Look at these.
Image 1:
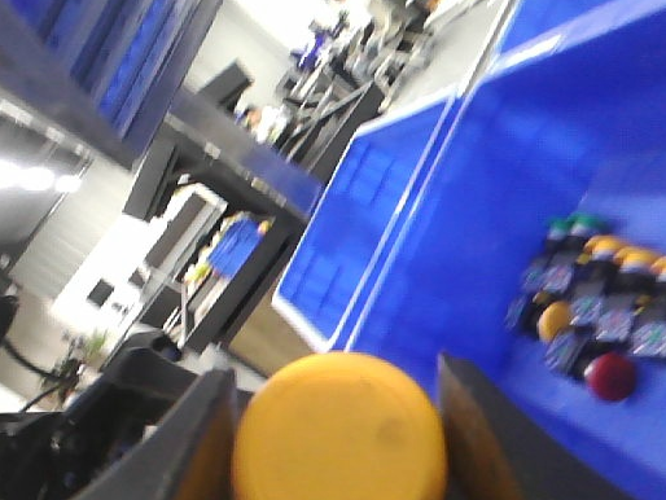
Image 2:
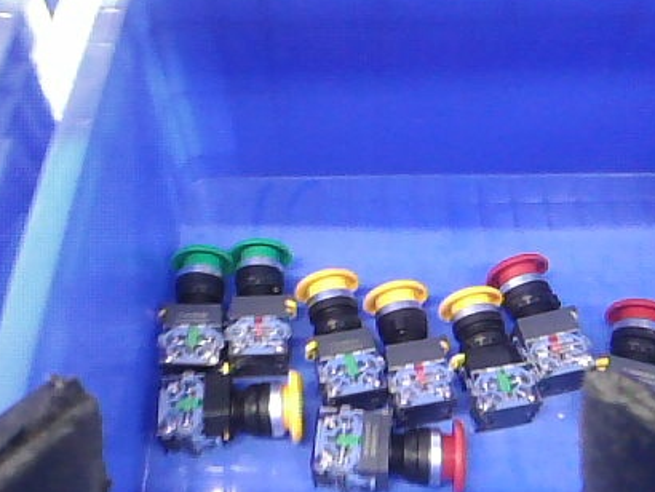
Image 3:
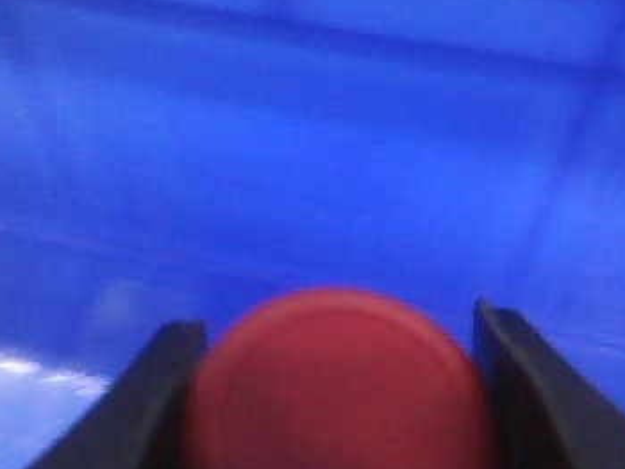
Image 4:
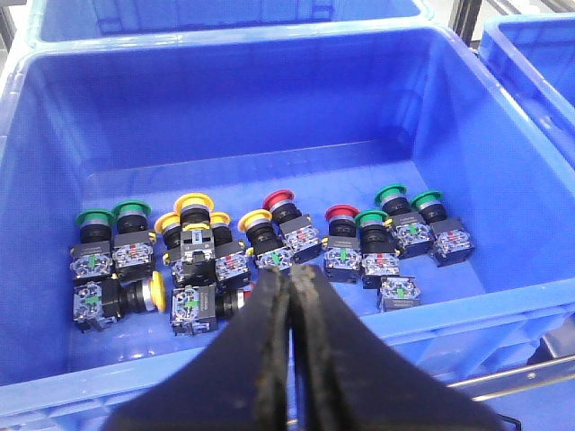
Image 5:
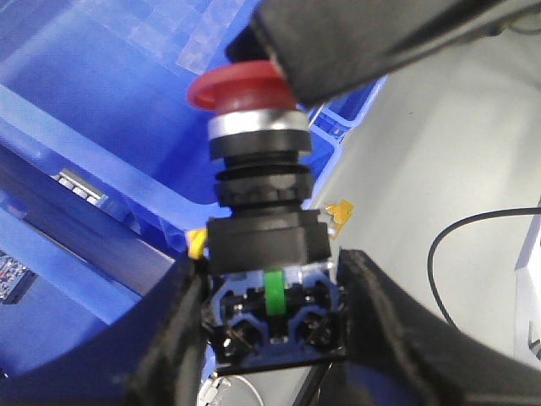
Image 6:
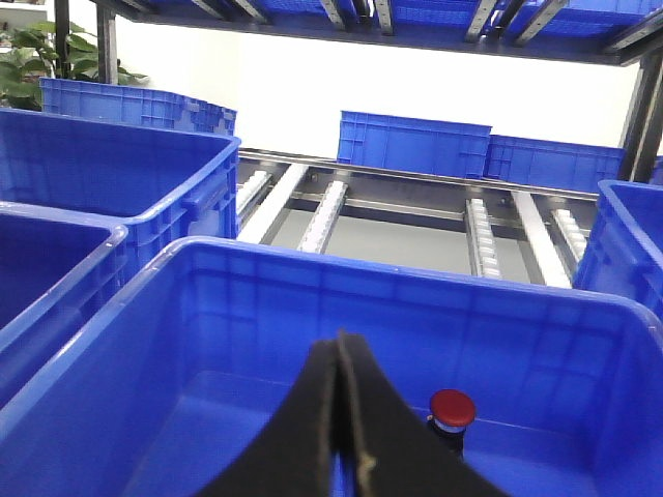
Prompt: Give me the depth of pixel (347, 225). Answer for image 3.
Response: 257 mm

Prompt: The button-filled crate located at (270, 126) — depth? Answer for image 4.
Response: 526 mm

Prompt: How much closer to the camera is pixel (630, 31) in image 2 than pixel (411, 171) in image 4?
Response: 111 mm

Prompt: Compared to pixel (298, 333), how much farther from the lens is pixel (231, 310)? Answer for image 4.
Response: 297 mm

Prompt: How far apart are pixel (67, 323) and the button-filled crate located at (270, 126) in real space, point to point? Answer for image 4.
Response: 294 mm

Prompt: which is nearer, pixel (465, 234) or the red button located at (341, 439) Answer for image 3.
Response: The red button located at (341, 439)

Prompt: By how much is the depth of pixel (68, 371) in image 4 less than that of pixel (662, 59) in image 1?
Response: 75 mm

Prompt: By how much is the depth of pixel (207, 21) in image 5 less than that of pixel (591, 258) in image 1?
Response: 115 mm

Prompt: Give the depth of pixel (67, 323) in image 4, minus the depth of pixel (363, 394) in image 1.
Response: 279 mm

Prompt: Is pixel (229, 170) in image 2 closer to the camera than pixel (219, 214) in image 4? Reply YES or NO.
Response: NO

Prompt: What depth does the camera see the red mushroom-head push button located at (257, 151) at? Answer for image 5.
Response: 108 mm

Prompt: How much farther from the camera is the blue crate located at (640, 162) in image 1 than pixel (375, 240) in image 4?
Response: 162 mm

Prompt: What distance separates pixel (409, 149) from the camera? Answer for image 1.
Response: 974 mm

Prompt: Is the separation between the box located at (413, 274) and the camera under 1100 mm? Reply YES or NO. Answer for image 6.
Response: YES

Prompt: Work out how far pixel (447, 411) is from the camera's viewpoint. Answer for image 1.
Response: 117 mm

